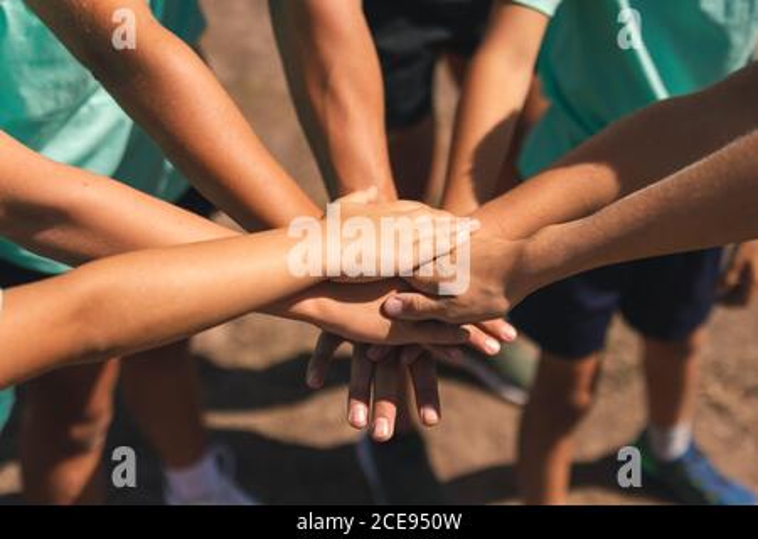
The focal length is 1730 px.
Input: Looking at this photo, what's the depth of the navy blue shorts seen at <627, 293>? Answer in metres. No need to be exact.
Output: 2.7
